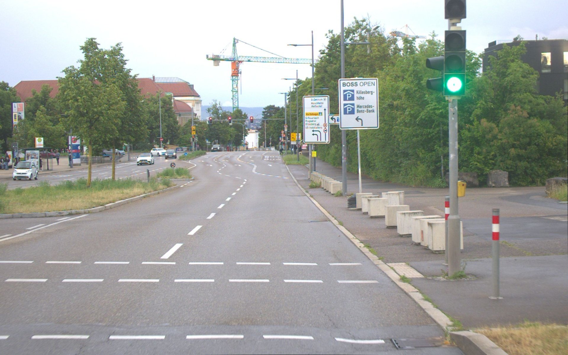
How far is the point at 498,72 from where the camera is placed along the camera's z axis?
46289mm

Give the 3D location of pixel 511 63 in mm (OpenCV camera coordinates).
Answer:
(10984, -5280, 48612)

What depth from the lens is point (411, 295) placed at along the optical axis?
11752 millimetres

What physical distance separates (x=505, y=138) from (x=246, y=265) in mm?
32244

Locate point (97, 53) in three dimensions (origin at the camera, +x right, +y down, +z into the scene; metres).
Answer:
(-8.16, -5.30, 44.85)

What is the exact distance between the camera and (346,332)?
9383 millimetres

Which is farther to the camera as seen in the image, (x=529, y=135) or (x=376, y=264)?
(x=529, y=135)

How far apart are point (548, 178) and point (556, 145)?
1538 millimetres

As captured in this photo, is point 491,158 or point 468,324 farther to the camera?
point 491,158

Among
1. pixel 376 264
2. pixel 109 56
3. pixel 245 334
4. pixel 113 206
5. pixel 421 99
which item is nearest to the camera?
pixel 245 334

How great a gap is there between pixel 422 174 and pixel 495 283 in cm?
3564

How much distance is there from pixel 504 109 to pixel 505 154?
2776mm

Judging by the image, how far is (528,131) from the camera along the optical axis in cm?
4491

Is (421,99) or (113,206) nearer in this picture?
(113,206)

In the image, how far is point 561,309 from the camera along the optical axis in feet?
33.9

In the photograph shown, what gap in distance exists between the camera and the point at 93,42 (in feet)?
147

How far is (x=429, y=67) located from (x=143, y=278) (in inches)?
1445

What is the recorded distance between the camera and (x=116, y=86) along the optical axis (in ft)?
148

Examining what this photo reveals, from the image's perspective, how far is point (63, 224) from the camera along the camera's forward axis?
22968mm

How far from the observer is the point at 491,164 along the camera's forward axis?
45.2 meters

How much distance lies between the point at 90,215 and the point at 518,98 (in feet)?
84.8

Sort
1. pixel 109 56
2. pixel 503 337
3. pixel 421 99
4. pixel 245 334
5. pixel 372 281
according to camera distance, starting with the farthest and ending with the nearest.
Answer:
pixel 421 99 → pixel 109 56 → pixel 372 281 → pixel 245 334 → pixel 503 337

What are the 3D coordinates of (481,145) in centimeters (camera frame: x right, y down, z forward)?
(896, -128, 4559)
